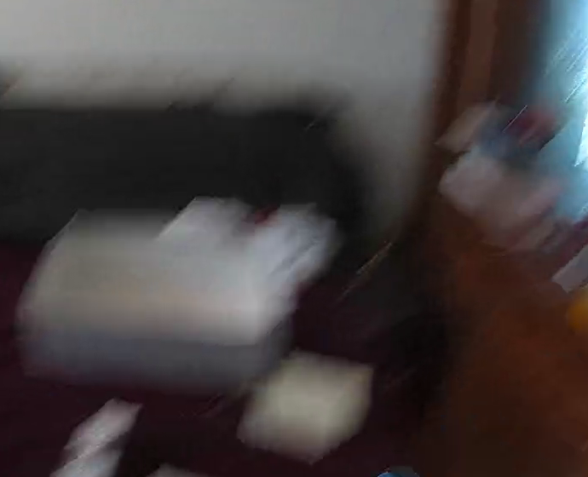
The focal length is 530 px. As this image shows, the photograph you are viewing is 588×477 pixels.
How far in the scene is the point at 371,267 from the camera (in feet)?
5.058

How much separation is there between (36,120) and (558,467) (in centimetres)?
163.5

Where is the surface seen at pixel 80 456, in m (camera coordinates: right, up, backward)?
(-0.196, -0.205, -0.434)

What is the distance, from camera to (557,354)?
0.931 metres

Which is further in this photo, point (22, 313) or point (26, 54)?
point (26, 54)

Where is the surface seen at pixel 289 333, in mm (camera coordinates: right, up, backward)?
(-6, -135, -749)

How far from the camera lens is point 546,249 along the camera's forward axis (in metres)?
1.095

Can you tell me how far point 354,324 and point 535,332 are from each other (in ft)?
1.547

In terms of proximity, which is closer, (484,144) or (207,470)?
(207,470)

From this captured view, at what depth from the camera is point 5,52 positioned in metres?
1.487

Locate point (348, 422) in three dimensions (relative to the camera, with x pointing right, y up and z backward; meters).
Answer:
(0.073, -0.216, -0.604)

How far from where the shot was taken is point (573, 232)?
1082mm

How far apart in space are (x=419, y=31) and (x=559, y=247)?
100.1cm

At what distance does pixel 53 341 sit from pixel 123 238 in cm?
18.9

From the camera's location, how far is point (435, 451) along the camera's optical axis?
128.5 cm

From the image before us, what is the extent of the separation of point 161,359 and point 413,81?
1.563 m

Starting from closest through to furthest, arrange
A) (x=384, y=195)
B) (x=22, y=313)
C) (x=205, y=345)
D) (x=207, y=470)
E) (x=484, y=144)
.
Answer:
(x=207, y=470)
(x=205, y=345)
(x=22, y=313)
(x=484, y=144)
(x=384, y=195)

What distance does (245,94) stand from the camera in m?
1.738

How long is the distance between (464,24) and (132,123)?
1.098 metres

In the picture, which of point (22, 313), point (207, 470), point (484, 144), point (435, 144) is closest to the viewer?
point (207, 470)

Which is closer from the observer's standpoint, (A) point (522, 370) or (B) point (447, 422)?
(A) point (522, 370)

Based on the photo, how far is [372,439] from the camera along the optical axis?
0.587 metres

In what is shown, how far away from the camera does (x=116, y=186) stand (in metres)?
1.497
